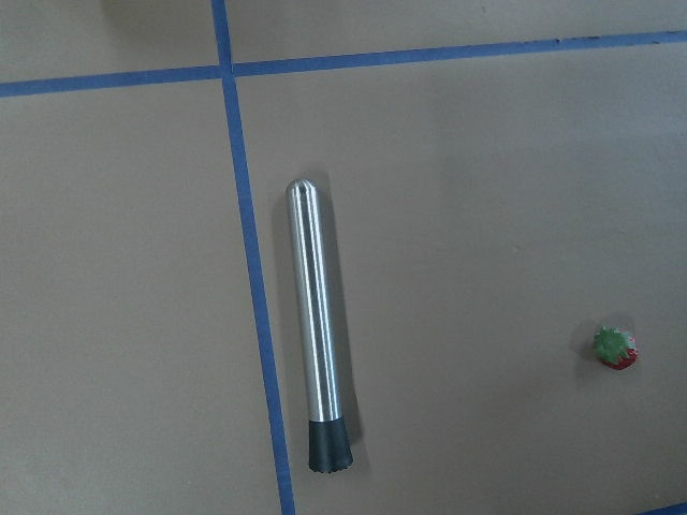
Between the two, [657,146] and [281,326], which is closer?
[281,326]

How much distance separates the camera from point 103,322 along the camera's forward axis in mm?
353

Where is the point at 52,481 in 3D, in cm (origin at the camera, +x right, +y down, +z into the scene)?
(-20.5, 15.5, 34.8)

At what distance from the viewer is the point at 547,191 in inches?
15.84

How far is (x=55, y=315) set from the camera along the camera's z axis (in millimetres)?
349

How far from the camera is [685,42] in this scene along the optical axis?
42.1 centimetres

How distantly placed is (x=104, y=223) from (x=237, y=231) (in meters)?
0.093

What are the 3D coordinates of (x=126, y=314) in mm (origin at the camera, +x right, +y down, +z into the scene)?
(-155, 39, 356)

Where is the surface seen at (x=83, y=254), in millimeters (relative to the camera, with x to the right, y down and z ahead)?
(-184, -4, 352)

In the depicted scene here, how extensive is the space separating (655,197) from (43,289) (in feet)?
1.576

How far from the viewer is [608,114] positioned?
410 mm

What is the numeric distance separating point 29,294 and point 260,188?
0.578ft

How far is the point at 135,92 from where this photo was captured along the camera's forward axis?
1.171ft

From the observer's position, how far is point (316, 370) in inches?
14.18

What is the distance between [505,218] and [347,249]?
129 millimetres

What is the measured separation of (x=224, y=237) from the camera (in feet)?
1.200

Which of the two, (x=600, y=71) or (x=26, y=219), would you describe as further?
(x=600, y=71)

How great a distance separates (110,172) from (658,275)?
1.443 feet

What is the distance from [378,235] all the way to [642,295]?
0.229 m

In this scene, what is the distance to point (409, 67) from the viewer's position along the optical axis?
386 millimetres
